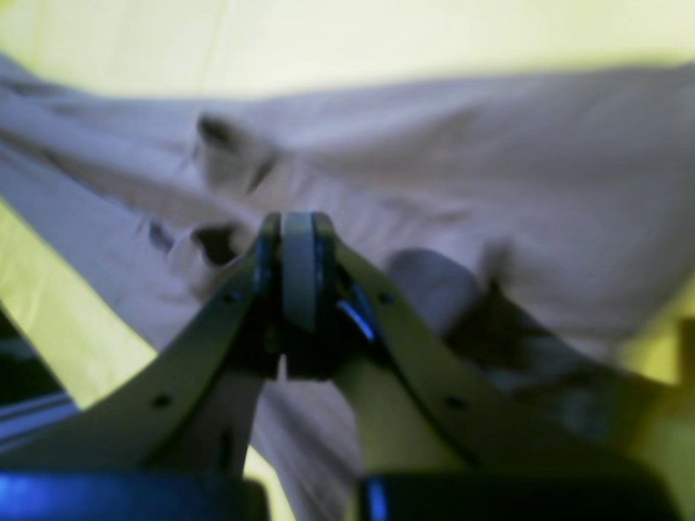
In camera coordinates, the point at (x=576, y=44) has a depth of 167 mm.
Relative to the camera, the point at (x=421, y=404) sits at a depth of 62 mm.
From the lens, the point at (x=591, y=196) is about 160 mm away.
The range from the camera to the point at (x=421, y=92) is 190 mm.
From the point at (x=568, y=48) to the point at (x=421, y=92) it is 58 mm.
The distance between the camera and the point at (x=106, y=44) comes out to 294 mm.
The distance between the camera and the point at (x=568, y=48) comes out to 169 mm.
The vector from the point at (x=576, y=44) to the point at (x=591, y=196) has a length of 62 mm.
